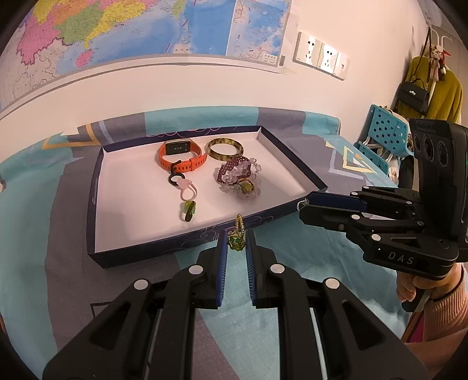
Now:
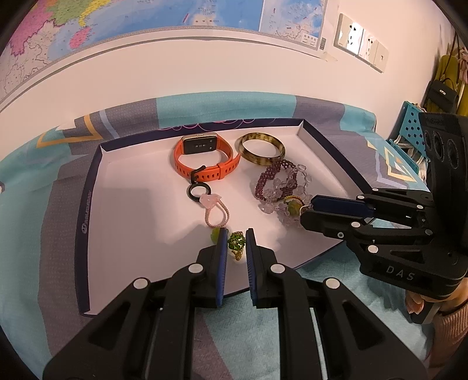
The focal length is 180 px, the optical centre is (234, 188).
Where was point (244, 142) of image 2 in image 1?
[212, 146]
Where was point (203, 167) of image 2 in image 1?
[179, 161]
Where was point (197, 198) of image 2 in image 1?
[175, 182]
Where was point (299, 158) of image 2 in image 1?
[254, 155]
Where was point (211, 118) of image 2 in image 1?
[186, 128]
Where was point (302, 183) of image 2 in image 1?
[254, 171]
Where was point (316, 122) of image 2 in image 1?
[277, 128]
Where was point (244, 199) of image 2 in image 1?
[208, 183]
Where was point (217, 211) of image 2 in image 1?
[189, 191]
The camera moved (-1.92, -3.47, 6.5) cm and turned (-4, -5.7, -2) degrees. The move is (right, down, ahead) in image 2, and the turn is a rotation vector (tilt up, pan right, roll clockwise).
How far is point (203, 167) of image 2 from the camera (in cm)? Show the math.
Same point in image 1: (179, 161)
Lens distortion: small
Without the rotation = (179, 161) rotated by (4, 5.7, 2) degrees = (199, 147)
Shift in y = 147 − 167 = -20 px
Pixels from centre = 147 − 188 = -41 px
Depth = (focal length × move down − pixels from centre × move ahead) ÷ shift = (180 × (-3.47) − (-41) × 6.5) ÷ (-20) = (-624.6 − (-266.5)) ÷ (-20) = -358.1 ÷ (-20) = 17.9 cm
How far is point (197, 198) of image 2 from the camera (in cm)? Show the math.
Same point in image 1: (175, 182)
Lens distortion: small
Without the rotation = (175, 182) rotated by (4, 5.7, 2) degrees = (194, 168)
Shift in y = 168 − 198 = -30 px
Pixels from centre = 168 − 188 = -20 px
Depth = (focal length × move down − pixels from centre × move ahead) ÷ shift = (180 × (-3.47) − (-20) × 6.5) ÷ (-30) = (-624.6 − (-130)) ÷ (-30) = -494.6 ÷ (-30) = 16.5 cm
